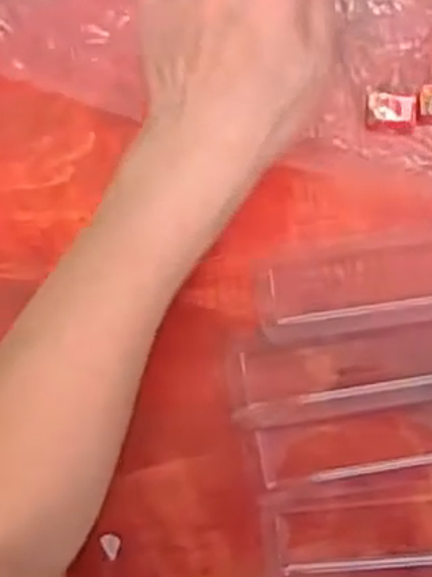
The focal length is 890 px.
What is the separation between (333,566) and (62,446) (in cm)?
16.1

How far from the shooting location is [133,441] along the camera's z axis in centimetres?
45.9

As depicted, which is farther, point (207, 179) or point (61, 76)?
point (61, 76)

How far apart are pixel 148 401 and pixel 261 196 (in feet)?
0.391

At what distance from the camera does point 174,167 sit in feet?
1.231

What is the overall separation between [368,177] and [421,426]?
130 millimetres

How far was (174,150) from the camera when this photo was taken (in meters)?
0.376

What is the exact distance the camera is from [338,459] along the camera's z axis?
44.3 centimetres

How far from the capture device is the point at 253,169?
38.4 centimetres

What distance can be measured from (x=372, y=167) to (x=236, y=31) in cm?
11.6

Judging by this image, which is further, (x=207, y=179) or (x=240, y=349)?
(x=240, y=349)

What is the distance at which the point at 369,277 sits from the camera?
1.472 feet

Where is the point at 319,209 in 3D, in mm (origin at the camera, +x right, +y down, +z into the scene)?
(54, -41, 456)

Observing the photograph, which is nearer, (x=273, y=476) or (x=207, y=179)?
(x=207, y=179)

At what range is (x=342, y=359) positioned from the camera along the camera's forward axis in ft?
1.460

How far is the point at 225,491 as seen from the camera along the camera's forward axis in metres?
0.446

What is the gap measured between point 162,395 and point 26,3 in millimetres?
218

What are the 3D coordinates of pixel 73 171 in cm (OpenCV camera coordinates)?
(-7.4, -6.1, 47.4)

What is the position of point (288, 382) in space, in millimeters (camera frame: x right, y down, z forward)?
(37, 47, 445)

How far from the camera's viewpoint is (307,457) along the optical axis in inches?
17.39

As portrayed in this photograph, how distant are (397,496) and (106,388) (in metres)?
0.165
